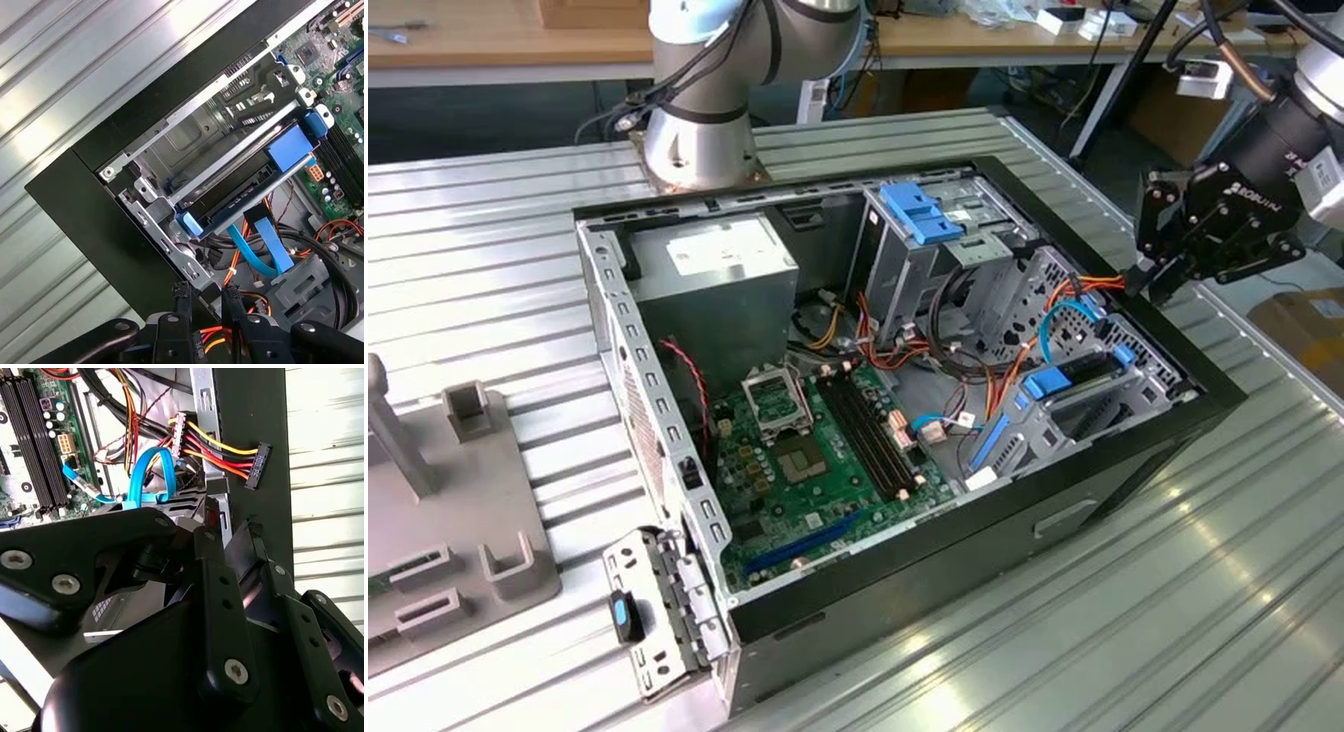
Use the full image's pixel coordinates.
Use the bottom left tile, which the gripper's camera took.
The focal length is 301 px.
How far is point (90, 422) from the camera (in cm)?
32.3
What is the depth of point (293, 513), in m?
0.356
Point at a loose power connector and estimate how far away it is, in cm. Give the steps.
Position in the image: (257, 459)
Edges: (250, 488), (266, 444)
Size in pixels = sqrt((266 - 250)^2 + (488 - 444)^2) = 47 px
Real size: about 2.4 cm
Distance from the camera = focal length * real size / size in pixels = 301 * 2.4 / 47 = 15.4 cm
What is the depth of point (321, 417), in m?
0.314
